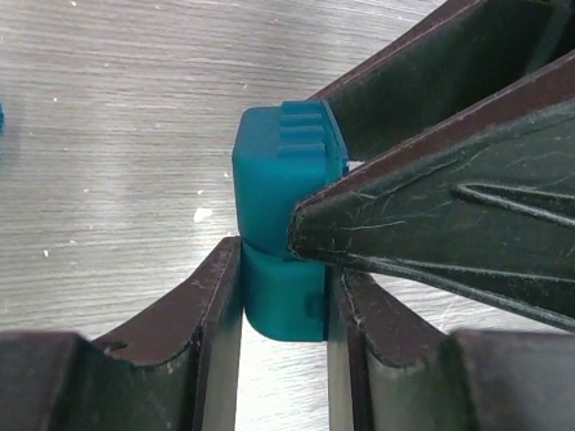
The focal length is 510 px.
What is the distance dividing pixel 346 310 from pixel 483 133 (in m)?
0.042

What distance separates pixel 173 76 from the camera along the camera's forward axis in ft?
0.929

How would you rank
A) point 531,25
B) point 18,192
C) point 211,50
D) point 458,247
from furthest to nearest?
point 211,50 → point 18,192 → point 531,25 → point 458,247

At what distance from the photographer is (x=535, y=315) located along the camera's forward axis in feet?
0.361

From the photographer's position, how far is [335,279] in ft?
0.375

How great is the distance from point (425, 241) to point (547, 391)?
0.249 feet

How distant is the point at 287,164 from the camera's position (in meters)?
0.110

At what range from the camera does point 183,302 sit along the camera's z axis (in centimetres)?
9.7

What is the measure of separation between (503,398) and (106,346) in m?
0.056

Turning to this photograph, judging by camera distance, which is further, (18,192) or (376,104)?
(18,192)

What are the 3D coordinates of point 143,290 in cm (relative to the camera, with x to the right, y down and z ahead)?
(-7.7, 4.0, 27.2)

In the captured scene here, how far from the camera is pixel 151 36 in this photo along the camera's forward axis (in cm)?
27.8

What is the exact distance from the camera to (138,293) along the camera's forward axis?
0.271 metres

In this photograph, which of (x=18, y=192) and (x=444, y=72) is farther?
(x=18, y=192)

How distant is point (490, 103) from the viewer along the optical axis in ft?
0.316

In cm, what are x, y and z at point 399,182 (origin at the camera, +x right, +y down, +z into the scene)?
(2.2, -0.7, 9.9)

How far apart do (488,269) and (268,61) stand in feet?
0.762

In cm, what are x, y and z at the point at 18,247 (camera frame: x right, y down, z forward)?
(-13.2, 1.6, 24.7)

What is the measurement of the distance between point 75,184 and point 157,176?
0.043 metres

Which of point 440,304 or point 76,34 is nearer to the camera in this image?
point 76,34

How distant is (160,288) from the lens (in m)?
0.276

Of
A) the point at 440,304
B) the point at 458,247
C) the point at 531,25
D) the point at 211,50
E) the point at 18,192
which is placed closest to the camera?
the point at 458,247

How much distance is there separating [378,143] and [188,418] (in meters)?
0.104
